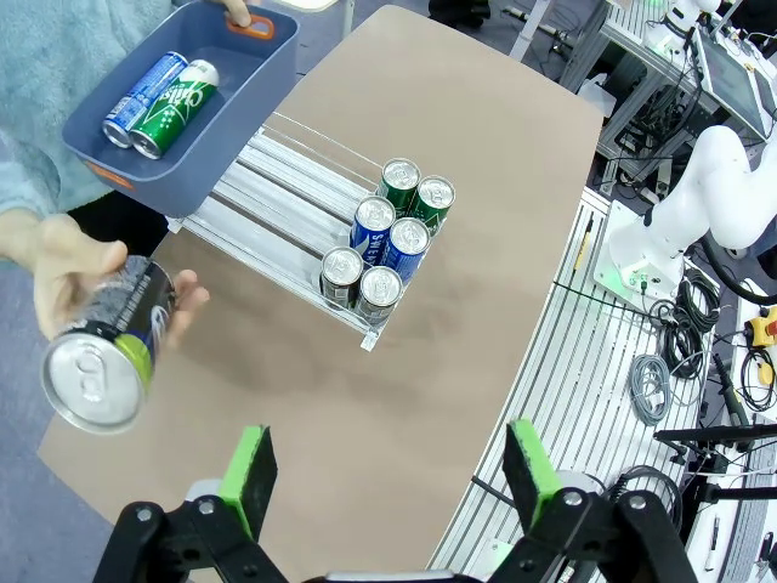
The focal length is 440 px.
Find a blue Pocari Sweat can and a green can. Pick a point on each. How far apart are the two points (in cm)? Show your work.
Blue Pocari Sweat can: at (408, 237), depth ≈ 54.4 cm
Green can: at (435, 194), depth ≈ 57.3 cm
Offset across the image ≈ 7.2 cm
Depth offset = 57.3 − 54.4 = 2.9 cm
Total distance = √(offset across the image² + depth offset²) = √(7.2² + 2.9²) = 7.8 cm
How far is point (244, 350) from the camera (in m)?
0.607
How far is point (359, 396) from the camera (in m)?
0.614
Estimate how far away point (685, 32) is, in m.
1.171
